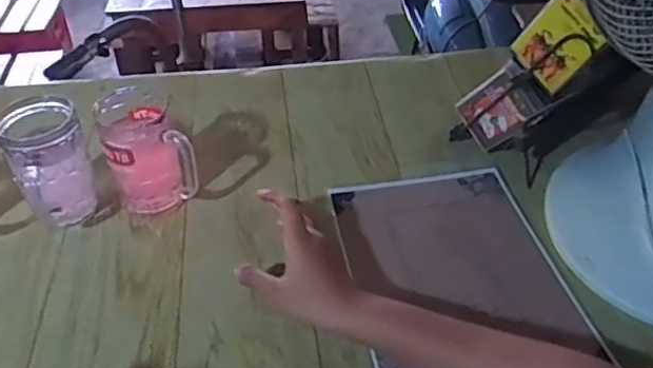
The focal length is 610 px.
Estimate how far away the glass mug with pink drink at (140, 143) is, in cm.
65.2
